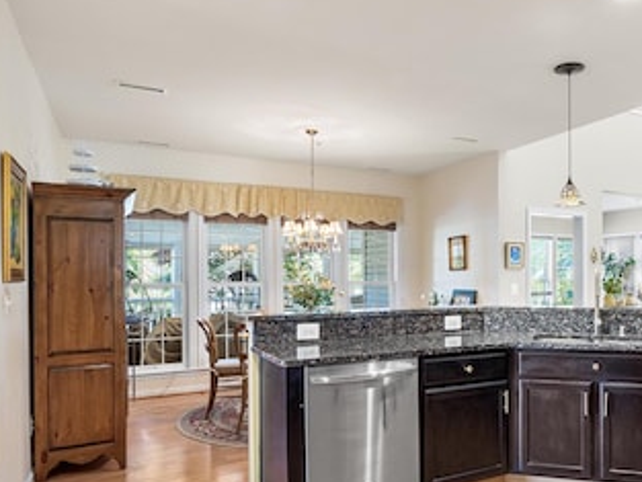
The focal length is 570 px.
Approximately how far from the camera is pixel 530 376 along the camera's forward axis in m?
3.09

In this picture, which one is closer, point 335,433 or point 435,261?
point 335,433

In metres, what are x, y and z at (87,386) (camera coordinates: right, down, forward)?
(-1.43, 0.95, 4.03)

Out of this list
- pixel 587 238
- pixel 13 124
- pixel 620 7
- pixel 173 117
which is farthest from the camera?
pixel 587 238

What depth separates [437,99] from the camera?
451cm

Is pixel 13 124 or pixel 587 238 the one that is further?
pixel 587 238

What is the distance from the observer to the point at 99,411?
407 cm

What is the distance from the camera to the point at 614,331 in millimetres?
3352

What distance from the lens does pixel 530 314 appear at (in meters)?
3.74

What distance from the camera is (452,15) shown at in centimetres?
306

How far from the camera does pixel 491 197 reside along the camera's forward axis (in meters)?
6.26

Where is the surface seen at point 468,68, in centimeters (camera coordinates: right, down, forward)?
(102, -116, 381)

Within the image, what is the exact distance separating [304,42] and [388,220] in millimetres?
4259

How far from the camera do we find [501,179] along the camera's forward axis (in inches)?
243

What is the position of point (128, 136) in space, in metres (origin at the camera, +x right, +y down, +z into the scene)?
(-1.81, -1.01, 6.32)

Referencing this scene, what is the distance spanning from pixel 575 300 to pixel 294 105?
4373mm

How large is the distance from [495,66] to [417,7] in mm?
985

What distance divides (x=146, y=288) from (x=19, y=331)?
10.9 feet

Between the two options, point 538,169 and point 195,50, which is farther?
point 538,169

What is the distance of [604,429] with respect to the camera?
113 inches

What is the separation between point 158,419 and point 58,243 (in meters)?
2.28

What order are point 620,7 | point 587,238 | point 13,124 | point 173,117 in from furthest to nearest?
point 587,238 > point 173,117 > point 13,124 > point 620,7

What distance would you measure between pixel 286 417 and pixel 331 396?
23cm
